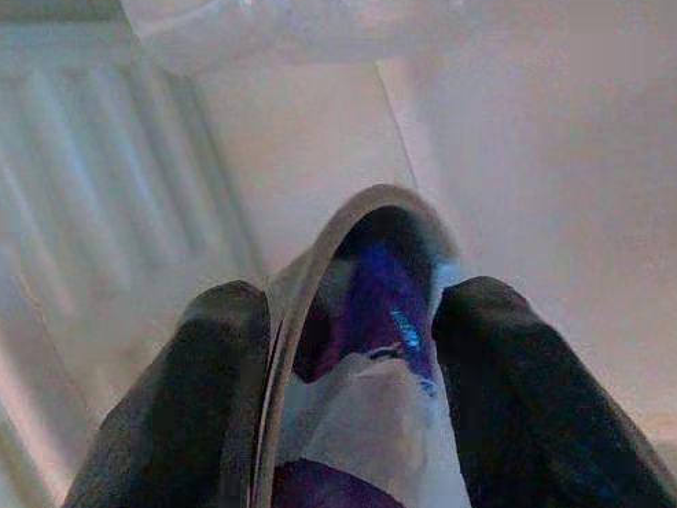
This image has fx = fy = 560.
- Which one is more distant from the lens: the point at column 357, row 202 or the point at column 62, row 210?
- The point at column 62, row 210.
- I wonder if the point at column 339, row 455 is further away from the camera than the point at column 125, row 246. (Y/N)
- N.
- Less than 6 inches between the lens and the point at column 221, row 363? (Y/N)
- Y.
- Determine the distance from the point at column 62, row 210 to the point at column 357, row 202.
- ~7.4 inches.
